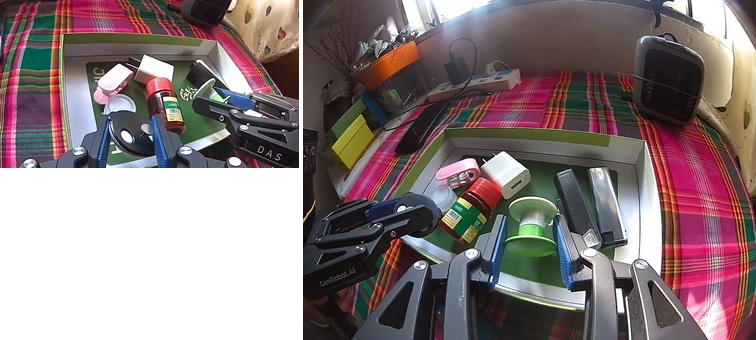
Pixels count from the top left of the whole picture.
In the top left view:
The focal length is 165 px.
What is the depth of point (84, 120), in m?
0.144
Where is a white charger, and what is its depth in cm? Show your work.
Location: (153, 69)
Edge pixels: (127, 62), (172, 80)
Size in the image = √((172 − 127)² + (80 − 62)²) = 48 px
True size ≈ 5.7 cm
Depth = focal length × true size ÷ size in the image = 165 × 5.7 ÷ 48 = 19.6 cm
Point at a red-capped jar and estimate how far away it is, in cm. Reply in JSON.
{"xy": [165, 104], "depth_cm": 14.1}
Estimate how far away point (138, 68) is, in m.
0.178
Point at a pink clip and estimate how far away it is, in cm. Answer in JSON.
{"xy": [113, 82], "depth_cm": 15.0}
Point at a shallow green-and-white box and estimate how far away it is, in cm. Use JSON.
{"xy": [138, 49], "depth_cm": 21.2}
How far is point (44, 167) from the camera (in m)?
0.065
